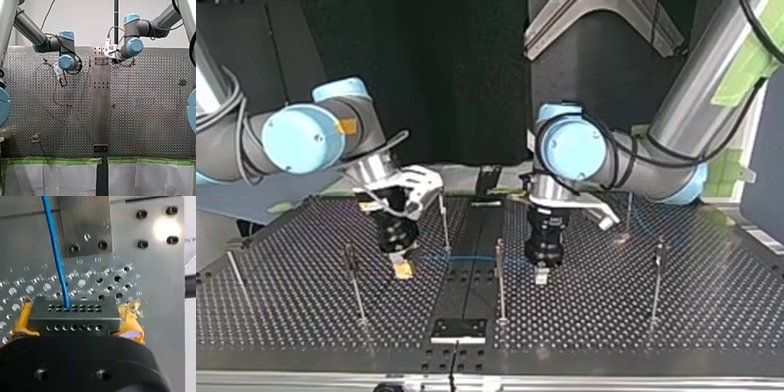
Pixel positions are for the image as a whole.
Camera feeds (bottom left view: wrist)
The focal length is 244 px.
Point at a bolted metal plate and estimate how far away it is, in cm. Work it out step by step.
Position in the image: (85, 220)
Edges: (62, 227), (110, 223)
Size in pixels = sqrt((110 - 62)**2 + (227 - 223)**2) = 48 px
Real size ~ 5.0 cm
Depth = focal length * real size / size in pixels = 244 * 5.0 / 48 = 25.4 cm
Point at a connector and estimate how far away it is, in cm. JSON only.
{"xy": [72, 318], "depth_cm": 11.4}
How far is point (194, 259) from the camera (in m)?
0.30
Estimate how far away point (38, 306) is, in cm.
12.5
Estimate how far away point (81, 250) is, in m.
0.26
